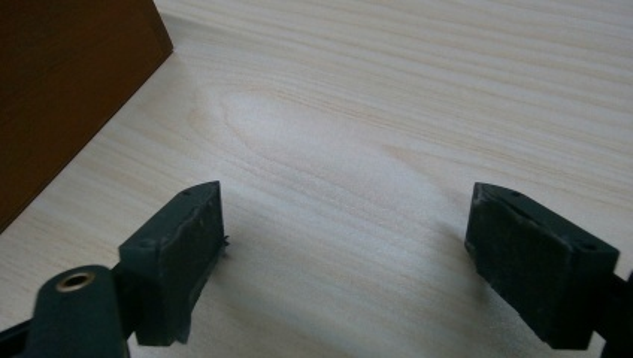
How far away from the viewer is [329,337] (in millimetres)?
89

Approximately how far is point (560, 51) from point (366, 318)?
14.6cm

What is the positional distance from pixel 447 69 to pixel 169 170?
0.121 meters

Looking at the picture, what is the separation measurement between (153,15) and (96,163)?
0.064 m

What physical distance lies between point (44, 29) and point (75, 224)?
62 millimetres

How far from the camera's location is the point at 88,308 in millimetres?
49

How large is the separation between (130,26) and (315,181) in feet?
0.308

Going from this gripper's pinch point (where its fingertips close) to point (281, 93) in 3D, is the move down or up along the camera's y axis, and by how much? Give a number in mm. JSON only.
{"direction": "up", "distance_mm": 42}

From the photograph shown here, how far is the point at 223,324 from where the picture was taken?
92 mm

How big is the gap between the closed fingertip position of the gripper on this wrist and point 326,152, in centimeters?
1.9

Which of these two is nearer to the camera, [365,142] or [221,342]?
[221,342]

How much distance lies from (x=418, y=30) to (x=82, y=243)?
0.533 feet

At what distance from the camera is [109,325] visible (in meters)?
0.046

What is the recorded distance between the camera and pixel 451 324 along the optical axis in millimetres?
90

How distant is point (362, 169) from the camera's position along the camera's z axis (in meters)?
0.116

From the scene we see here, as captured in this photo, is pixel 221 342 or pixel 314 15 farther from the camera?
pixel 314 15

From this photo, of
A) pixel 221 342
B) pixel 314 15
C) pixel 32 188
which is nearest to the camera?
pixel 221 342

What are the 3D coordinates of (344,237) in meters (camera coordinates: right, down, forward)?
(0.009, 0.019, 0.104)

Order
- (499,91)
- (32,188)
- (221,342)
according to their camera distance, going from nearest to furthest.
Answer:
(221,342)
(32,188)
(499,91)

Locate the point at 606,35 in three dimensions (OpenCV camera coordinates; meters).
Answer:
(0.134, -0.066, 0.149)

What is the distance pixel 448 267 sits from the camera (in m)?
0.098

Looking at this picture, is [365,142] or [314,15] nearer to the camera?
[365,142]

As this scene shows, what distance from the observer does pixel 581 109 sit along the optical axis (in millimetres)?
127

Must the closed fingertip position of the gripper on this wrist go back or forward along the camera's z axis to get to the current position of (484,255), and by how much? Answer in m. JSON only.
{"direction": "back", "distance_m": 0.030}

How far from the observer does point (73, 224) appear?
10.8cm

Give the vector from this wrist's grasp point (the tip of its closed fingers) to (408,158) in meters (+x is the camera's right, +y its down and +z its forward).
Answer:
(0.025, -0.014, 0.006)

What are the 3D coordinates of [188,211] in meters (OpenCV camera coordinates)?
(-0.028, 0.007, 0.072)
